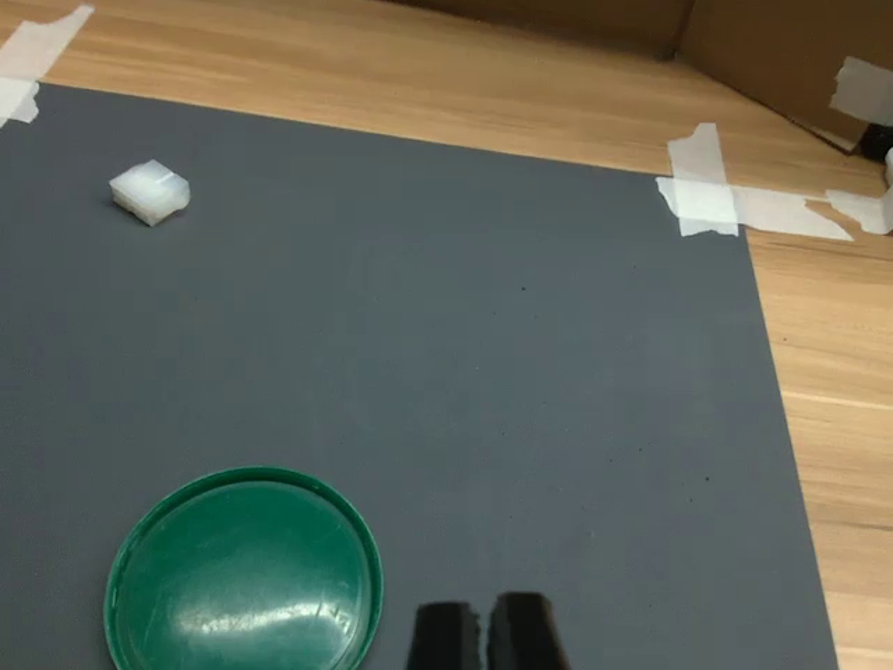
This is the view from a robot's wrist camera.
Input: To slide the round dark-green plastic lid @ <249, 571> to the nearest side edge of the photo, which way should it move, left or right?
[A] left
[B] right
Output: A
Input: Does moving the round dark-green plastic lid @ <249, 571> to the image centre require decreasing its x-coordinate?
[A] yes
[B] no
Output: B
